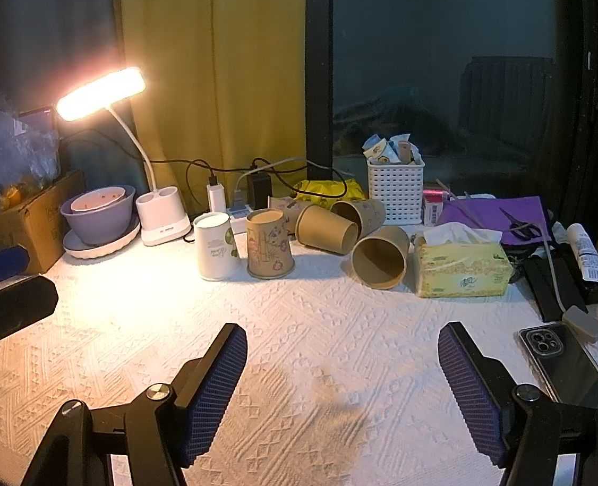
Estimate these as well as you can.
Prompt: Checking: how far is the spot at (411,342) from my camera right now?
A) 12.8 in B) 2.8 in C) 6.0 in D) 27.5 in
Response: A

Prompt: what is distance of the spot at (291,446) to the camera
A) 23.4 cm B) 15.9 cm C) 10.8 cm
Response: A

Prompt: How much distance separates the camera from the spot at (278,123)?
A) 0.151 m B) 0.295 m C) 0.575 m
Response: C

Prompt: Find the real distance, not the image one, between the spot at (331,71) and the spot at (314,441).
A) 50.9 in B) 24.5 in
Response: B

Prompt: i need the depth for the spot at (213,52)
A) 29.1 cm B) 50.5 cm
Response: B

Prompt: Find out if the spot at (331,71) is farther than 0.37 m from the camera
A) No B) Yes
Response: B

